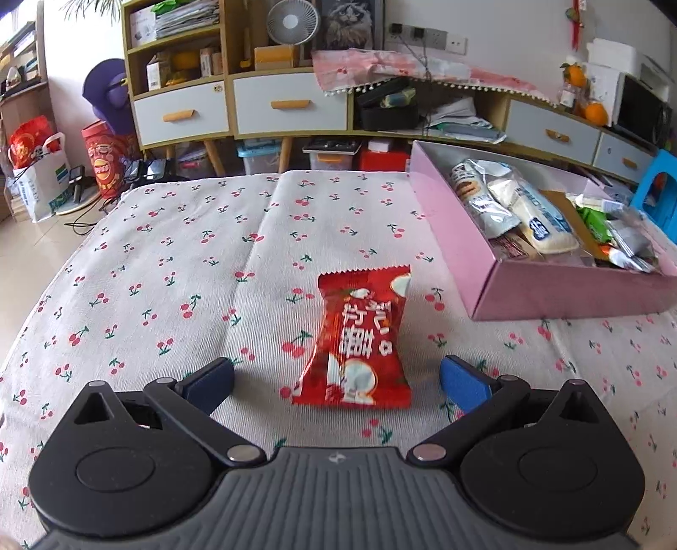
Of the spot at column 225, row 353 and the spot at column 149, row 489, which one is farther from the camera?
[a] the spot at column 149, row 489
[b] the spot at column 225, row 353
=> [b] the spot at column 225, row 353
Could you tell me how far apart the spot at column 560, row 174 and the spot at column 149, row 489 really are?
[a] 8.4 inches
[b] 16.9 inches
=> [b] 16.9 inches
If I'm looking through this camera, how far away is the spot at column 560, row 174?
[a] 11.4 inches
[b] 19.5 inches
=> [a] 11.4 inches
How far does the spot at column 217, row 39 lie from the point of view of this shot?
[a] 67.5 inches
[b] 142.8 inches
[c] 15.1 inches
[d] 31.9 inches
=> [d] 31.9 inches
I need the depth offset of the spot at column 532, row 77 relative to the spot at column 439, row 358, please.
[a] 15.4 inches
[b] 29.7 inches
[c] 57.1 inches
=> [b] 29.7 inches
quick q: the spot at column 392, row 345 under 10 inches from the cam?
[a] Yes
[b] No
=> [a] Yes
